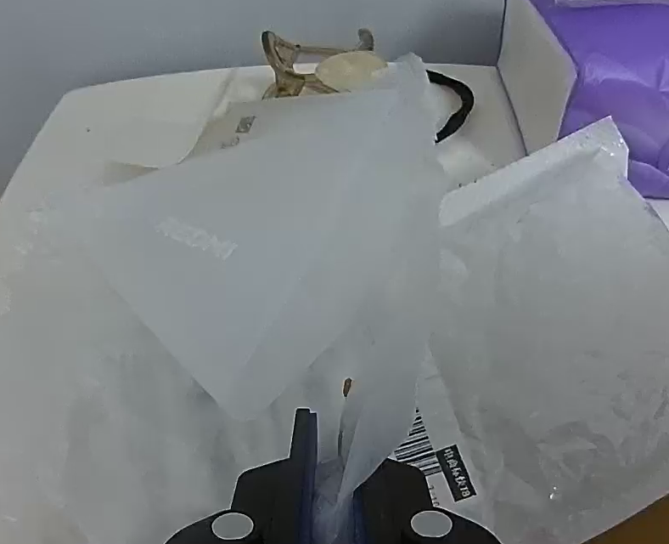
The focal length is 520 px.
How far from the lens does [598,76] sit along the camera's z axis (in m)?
0.159

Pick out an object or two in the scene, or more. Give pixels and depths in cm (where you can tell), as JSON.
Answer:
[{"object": "thin translucent plastic bag", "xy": [390, 269]}, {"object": "small white table", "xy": [46, 139], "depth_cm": 24.6}]

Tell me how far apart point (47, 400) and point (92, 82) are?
0.732ft

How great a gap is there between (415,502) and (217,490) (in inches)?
2.75

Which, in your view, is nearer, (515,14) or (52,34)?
(515,14)

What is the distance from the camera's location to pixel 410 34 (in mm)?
268

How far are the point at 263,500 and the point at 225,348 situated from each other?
0.080 meters

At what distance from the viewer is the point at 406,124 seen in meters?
0.182

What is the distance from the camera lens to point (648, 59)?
161 millimetres

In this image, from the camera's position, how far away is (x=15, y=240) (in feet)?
0.661

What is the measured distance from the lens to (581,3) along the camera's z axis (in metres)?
0.176

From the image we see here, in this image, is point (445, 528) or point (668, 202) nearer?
point (445, 528)

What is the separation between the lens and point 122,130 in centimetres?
24.2

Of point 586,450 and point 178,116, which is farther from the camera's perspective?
point 178,116

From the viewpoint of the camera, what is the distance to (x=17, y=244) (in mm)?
200

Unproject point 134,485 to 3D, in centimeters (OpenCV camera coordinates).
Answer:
(-5.8, 6.1, 13.6)

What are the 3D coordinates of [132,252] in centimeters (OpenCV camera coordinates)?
(-7.4, -0.8, 18.4)

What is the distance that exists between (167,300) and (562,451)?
0.424 ft
